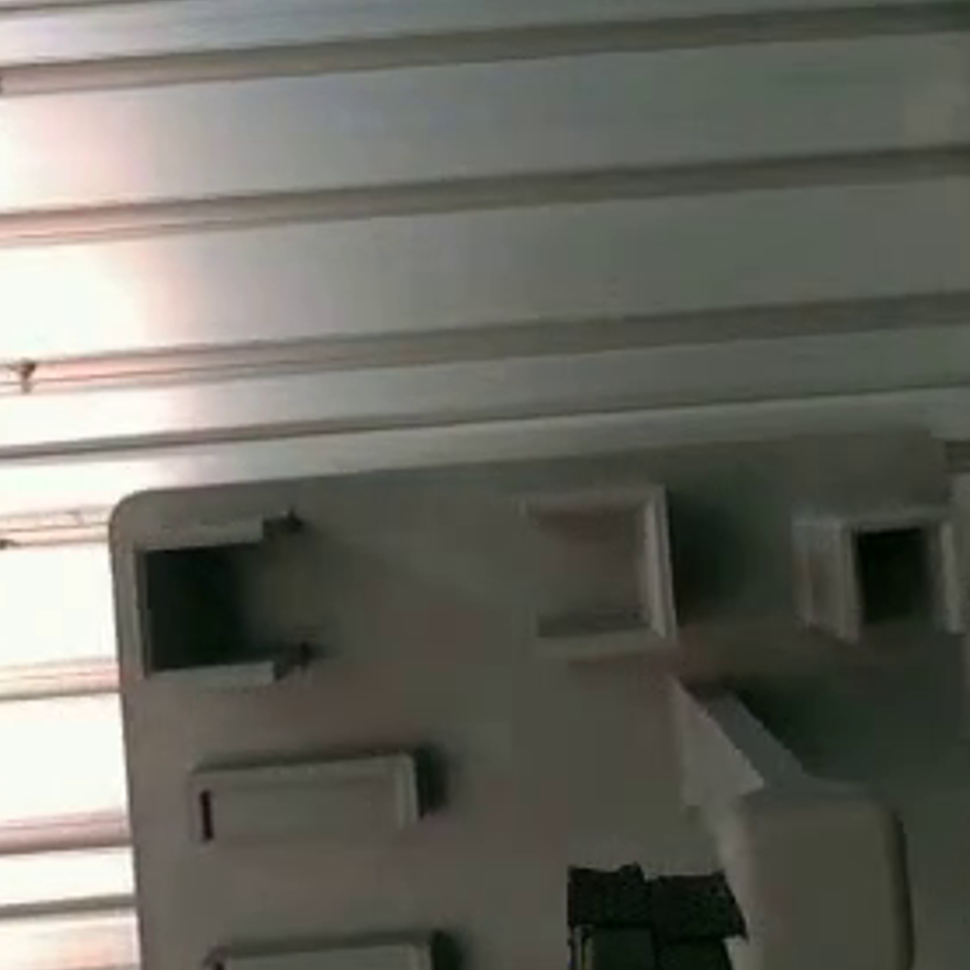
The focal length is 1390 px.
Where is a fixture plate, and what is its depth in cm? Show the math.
Pixel: (502, 705)
Endpoints: (127, 796), (969, 736)
Apparent span = √((969 - 127)² + (796 - 736)²) = 844 px
Real span ≈ 21.8 cm
Distance = focal length × real span / apparent span = 1390 × 21.8 / 844 = 35.9 cm
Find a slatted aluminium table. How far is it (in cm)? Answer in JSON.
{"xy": [432, 71], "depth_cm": 37.0}
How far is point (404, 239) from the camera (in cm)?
36.8
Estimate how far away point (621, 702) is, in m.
0.36
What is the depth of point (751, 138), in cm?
37.0
